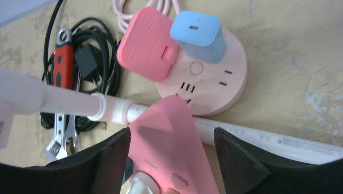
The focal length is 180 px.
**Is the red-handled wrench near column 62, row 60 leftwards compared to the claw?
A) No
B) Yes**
B) Yes

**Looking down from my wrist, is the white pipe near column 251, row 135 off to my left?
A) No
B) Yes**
A) No

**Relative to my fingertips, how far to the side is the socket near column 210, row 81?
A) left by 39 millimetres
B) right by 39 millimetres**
B) right by 39 millimetres

